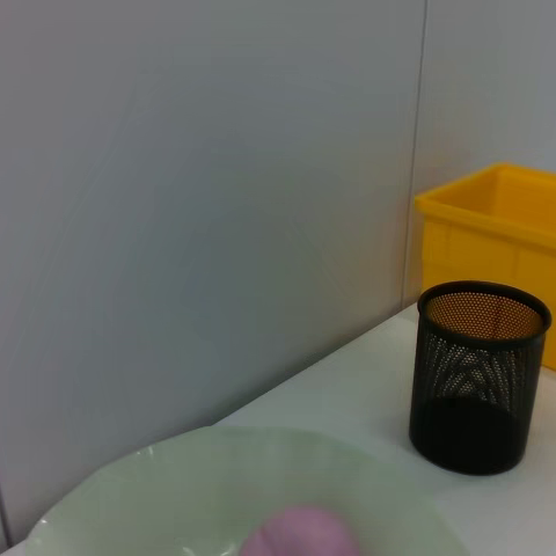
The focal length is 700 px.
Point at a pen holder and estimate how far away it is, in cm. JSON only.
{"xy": [478, 375], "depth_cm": 43.7}
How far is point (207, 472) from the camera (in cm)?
40.8
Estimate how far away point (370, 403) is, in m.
0.54
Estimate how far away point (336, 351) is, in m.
0.60
